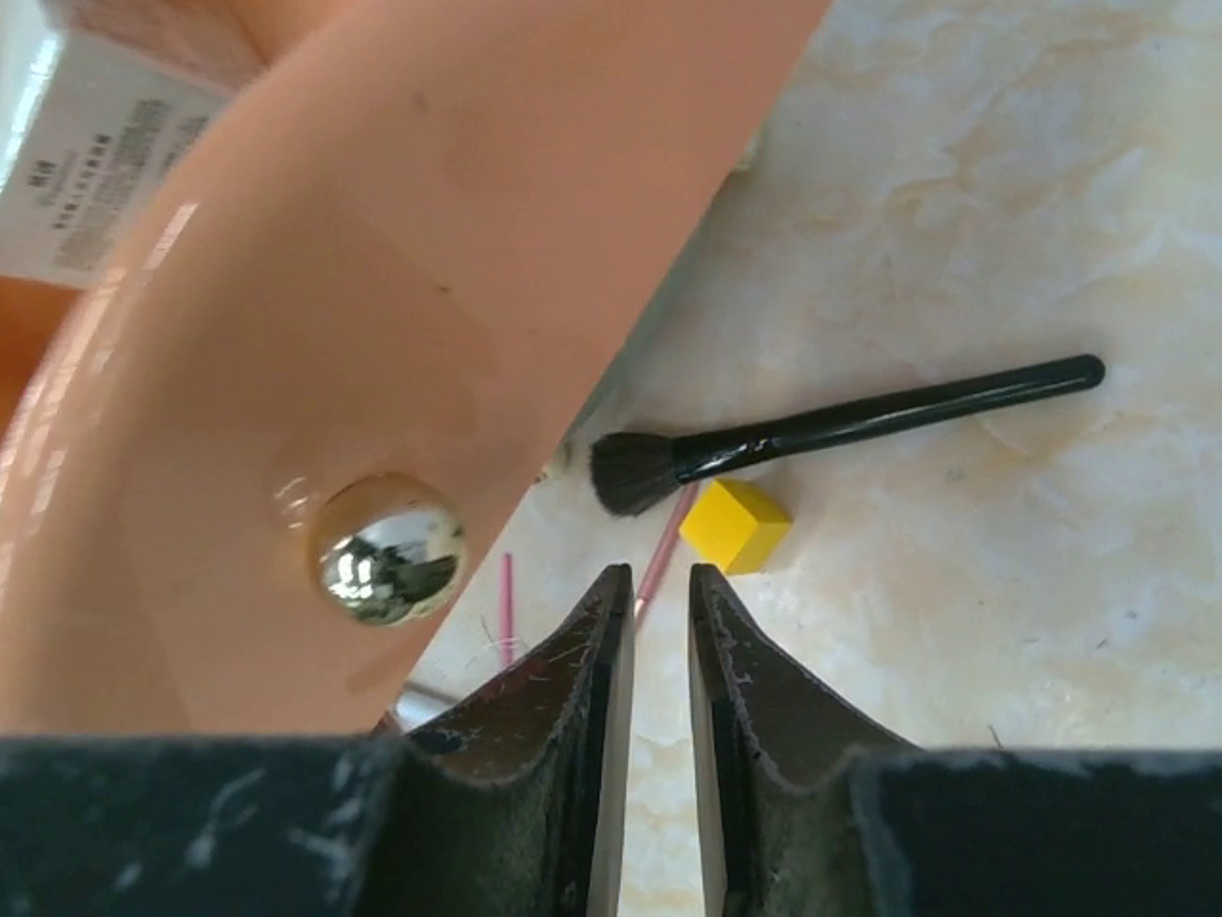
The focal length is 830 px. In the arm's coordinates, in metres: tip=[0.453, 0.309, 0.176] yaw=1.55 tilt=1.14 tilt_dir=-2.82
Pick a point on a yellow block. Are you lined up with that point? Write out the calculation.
Yellow block: pixel (736, 524)
Where the gripper would land if lowered straight down: (938, 585)
Offset right in the image ≈ -0.061 m
Offset up in the image ≈ 0.021 m
Image right, in the arm's axes = (cos(yaw), sin(yaw)) = (cos(1.55), sin(1.55)) = (0.021, 1.000)
Image up, in the arm's axes = (-sin(yaw), cos(yaw)) = (-1.000, 0.021)
Move = offset right · image right + offset up · image up = -0.061 · (0.021, 1.000) + 0.021 · (-1.000, 0.021) = (-0.022, -0.061) m
New position = tip + move = (0.453, 0.309) + (-0.022, -0.061) = (0.431, 0.248) m
Distance to move = √((-0.022)² + (-0.061)²) = 0.065 m
Lined up (within 0.02 m)? 0.065 ≥ 0.02, so no
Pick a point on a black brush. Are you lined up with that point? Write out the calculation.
Black brush: pixel (640, 463)
Where the gripper would land if lowered straight down: (938, 585)
Offset right in the image ≈ -0.110 m
Offset up in the image ≈ 0.048 m
Image right, in the arm's axes = (cos(yaw), sin(yaw)) = (cos(1.55), sin(1.55)) = (0.021, 1.000)
Image up, in the arm's axes = (-sin(yaw), cos(yaw)) = (-1.000, 0.021)
Move = offset right · image right + offset up · image up = -0.110 · (0.021, 1.000) + 0.048 · (-1.000, 0.021) = (-0.050, -0.109) m
New position = tip + move = (0.453, 0.309) + (-0.050, -0.109) = (0.403, 0.200) m
Distance to move = √((-0.050)² + (-0.109)²) = 0.120 m
Lined up (within 0.02 m)? 0.120 ≥ 0.02, so no
